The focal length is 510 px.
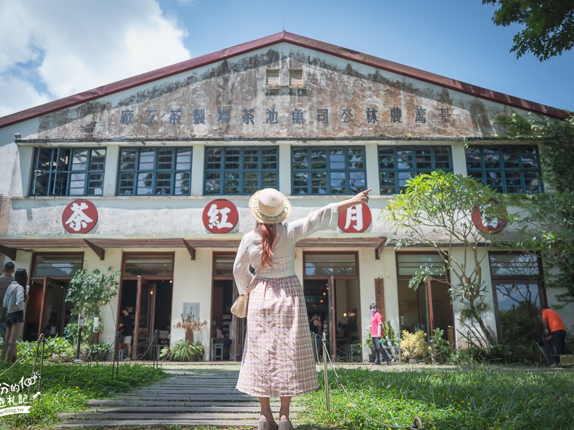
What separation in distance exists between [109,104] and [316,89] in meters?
6.21

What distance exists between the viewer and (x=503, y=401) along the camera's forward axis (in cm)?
518

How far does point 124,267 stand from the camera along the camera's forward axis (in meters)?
14.3

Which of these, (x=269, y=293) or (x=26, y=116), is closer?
(x=269, y=293)

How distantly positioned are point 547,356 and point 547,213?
11.9 ft

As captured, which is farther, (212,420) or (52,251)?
(52,251)

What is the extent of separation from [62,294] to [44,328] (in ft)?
3.97

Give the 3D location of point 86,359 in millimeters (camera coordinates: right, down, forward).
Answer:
(-4862, 3512, 12244)

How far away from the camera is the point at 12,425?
4616 mm

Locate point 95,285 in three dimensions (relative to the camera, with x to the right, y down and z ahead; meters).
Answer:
(-5.11, 1.90, 13.49)

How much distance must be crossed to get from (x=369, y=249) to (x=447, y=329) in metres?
3.74

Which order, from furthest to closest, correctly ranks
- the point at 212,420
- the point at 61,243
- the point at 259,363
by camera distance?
1. the point at 61,243
2. the point at 212,420
3. the point at 259,363

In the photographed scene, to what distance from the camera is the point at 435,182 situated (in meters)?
11.6

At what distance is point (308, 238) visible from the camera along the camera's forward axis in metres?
13.9

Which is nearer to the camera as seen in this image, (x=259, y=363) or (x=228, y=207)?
(x=259, y=363)

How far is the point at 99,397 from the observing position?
6090mm

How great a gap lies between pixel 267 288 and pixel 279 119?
11.2 metres

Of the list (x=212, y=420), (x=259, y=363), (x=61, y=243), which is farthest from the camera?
(x=61, y=243)

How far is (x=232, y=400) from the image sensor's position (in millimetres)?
6062

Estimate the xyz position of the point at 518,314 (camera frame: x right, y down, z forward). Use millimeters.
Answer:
(6274, 2692, 13901)

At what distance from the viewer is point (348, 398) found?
18.1 feet

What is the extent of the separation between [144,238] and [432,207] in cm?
747

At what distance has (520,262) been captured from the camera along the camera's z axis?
1425 cm
